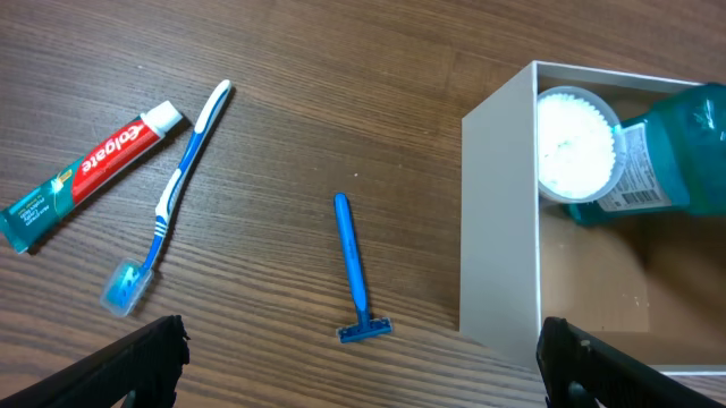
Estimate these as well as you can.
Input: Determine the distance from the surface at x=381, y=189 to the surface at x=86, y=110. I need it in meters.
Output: About 0.233 meters.
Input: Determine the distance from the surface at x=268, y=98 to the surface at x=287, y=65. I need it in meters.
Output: About 0.033 meters.
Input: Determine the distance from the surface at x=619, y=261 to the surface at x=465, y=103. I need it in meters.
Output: About 0.200 meters.
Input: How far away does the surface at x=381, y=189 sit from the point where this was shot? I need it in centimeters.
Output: About 30.4 centimeters.
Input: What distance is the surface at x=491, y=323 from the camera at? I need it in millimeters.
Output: About 249 millimeters.
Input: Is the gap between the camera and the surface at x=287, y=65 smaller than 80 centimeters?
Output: Yes.
